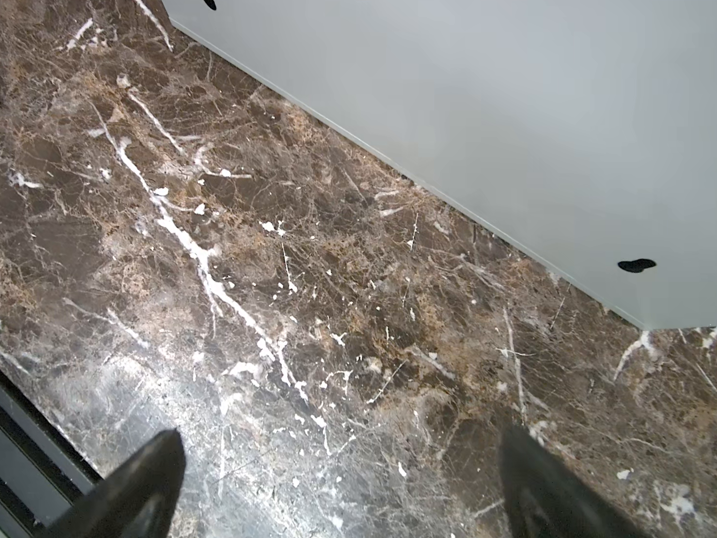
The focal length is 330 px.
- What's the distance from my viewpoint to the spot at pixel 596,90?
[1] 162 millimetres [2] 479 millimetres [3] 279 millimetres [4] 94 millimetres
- [1]
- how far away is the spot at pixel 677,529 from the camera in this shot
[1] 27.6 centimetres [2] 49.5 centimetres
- [1]
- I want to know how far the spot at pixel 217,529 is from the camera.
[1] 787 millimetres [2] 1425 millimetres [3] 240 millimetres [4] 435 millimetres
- [3]
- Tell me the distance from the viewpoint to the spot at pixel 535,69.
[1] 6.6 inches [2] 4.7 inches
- [1]
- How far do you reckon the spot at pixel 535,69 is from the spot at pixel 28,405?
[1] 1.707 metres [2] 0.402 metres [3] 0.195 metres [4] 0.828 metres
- [2]
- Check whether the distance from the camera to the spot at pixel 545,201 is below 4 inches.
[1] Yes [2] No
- [2]
